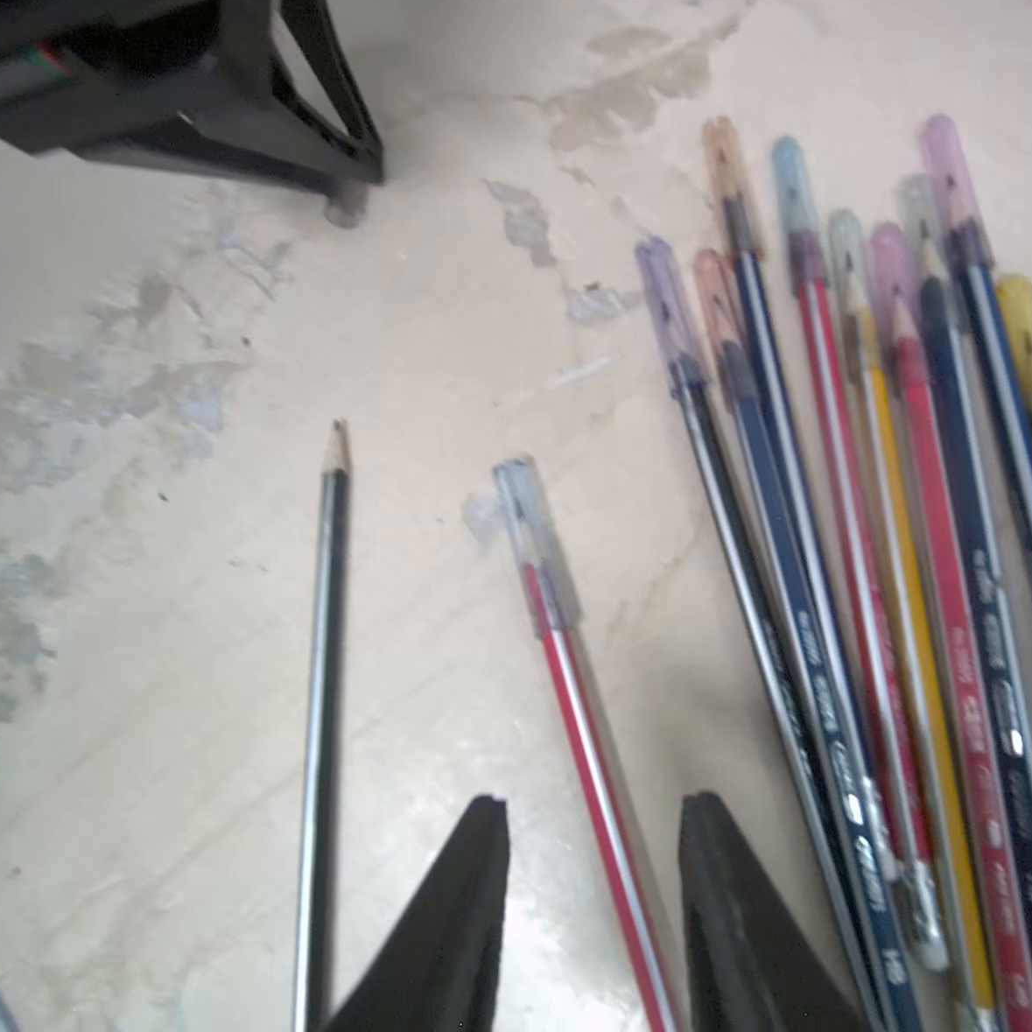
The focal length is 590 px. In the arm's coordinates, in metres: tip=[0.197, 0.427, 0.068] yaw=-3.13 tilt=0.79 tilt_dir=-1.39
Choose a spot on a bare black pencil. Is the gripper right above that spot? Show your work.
Bare black pencil: at (328, 663)
Spot straight below the gripper: (632, 795)
Offset right in the image ≈ -0.085 m
Offset up in the image ≈ 0.029 m
Image right, in the arm's axes = (cos(yaw), sin(yaw)) = (cos(-3.13), sin(-3.13)) = (-1.000, -0.012)
Image up, in the arm's axes = (-sin(yaw), cos(yaw)) = (0.012, -1.000)
Move = offset right · image right + offset up · image up = -0.085 · (-1.000, -0.012) + 0.029 · (0.012, -1.000) = (0.085, -0.028) m
Goal = tip + move = (0.197, 0.427) + (0.085, -0.028) = (0.282, 0.399) m
Length of the move = √(0.085² + (-0.028)²) = 0.089 m
Lined up (within 0.02 m)? 0.089 ≥ 0.02, so no
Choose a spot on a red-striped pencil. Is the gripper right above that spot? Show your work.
Red-striped pencil: at (576, 709)
Spot straight below the gripper: (632, 795)
Offset right in the image ≈ -0.014 m
Offset up in the image ≈ 0.019 m
Image right, in the arm's axes = (cos(yaw), sin(yaw)) = (cos(-3.13), sin(-3.13)) = (-1.000, -0.012)
Image up, in the arm's axes = (-sin(yaw), cos(yaw)) = (0.012, -1.000)
Move = offset right · image right + offset up · image up = -0.014 · (-1.000, -0.012) + 0.019 · (0.012, -1.000) = (0.014, -0.019) m
Goal = tip + move = (0.197, 0.427) + (0.014, -0.019) = (0.211, 0.408) m
Length of the move = √(0.014² + (-0.019)²) = 0.024 m
Lined up (within 0.02 m)? 0.024 ≥ 0.02, so no
